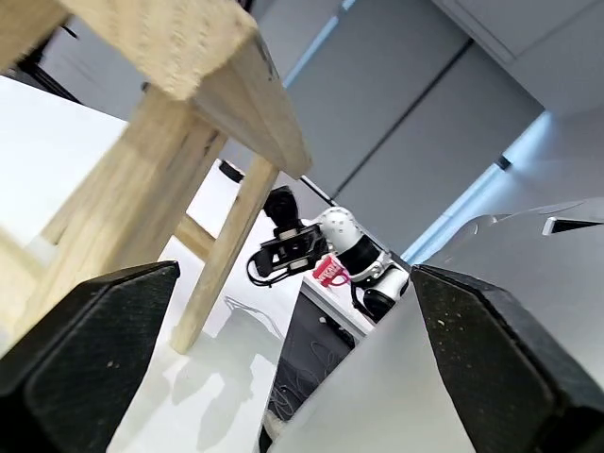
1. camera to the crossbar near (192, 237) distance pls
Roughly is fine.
The range from the camera to the crossbar near (192, 237) is 12 inches.
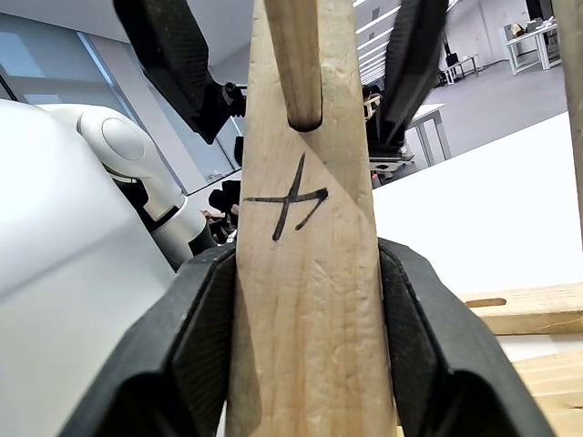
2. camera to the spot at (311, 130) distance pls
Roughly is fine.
The range from the camera to the spot at (311, 130) is 4 inches.
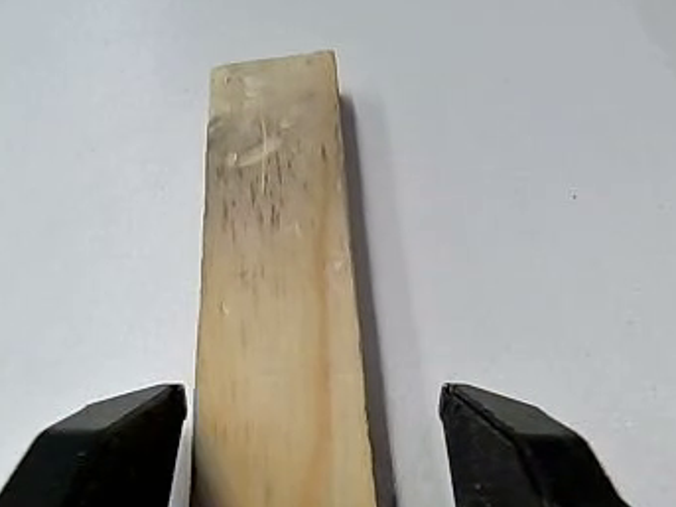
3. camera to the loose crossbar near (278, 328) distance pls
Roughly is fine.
The range from the camera to the loose crossbar near (278, 328) is 4 inches.
